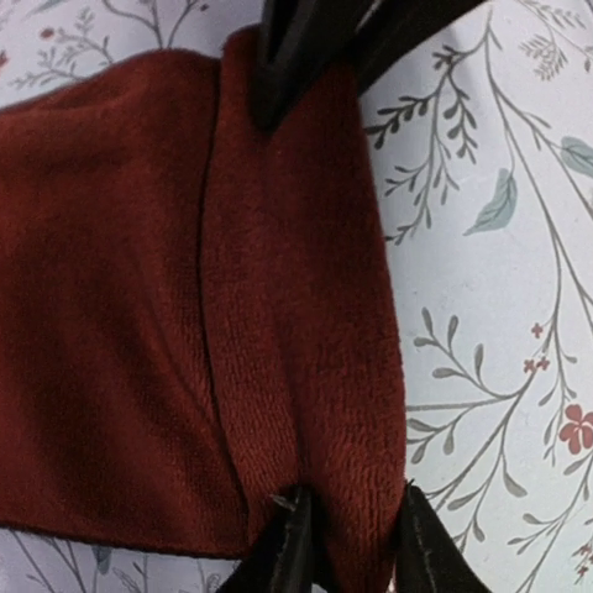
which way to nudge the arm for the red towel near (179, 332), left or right left
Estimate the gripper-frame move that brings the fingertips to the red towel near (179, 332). 0.043 m left; 0.036 m up; 0.020 m forward
